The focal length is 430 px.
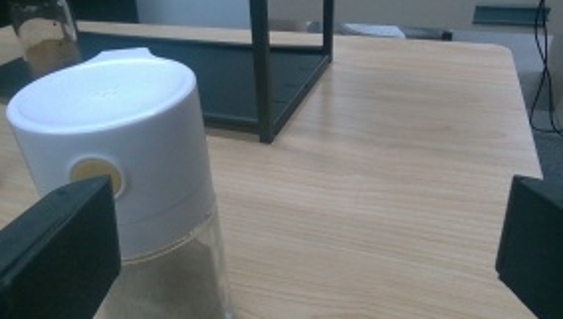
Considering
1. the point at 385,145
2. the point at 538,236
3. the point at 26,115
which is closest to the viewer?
the point at 538,236

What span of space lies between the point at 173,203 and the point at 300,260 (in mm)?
139

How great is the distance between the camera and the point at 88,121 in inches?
5.20

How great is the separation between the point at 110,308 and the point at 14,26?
0.44 metres

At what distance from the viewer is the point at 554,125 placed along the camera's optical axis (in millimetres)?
1655

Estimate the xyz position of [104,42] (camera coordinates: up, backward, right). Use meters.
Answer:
(0.182, -0.662, -0.276)

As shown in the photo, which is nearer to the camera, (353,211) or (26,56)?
(353,211)

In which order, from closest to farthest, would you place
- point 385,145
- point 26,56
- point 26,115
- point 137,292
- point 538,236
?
point 538,236 < point 26,115 < point 137,292 < point 385,145 < point 26,56

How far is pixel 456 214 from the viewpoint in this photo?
1.015ft

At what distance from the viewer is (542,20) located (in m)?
1.49

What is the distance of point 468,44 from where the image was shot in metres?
0.61

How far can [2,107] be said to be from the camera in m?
0.48

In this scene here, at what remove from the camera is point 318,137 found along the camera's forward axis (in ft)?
1.33

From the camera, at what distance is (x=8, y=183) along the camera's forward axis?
1.122 feet

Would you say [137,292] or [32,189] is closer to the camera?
[137,292]

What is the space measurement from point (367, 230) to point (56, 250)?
0.825ft

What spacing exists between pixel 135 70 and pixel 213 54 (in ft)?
1.42

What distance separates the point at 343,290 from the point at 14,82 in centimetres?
49.1

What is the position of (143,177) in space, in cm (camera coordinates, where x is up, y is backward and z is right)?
(-0.6, -14.2, -4.6)

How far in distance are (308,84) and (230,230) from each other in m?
0.24

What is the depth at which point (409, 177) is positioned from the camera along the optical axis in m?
0.35

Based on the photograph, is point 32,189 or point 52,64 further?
point 52,64

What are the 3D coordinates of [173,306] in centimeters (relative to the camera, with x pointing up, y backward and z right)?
(-6.3, -18.3, -4.7)
